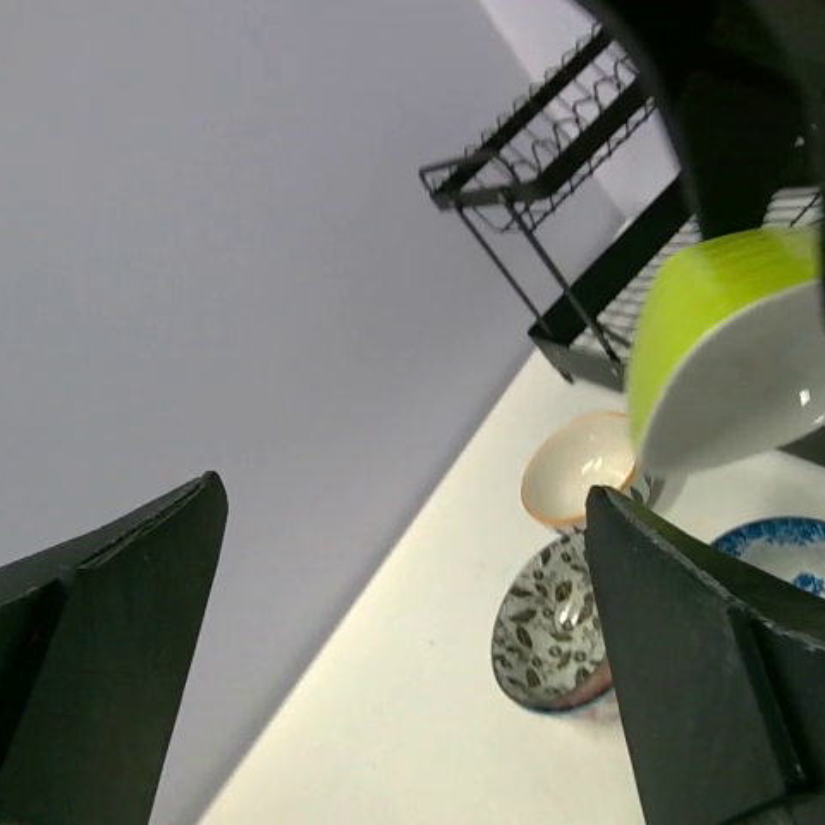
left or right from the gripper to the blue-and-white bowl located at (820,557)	right
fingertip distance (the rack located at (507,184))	39.9 cm
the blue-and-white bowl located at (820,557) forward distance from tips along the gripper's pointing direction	8.9 cm
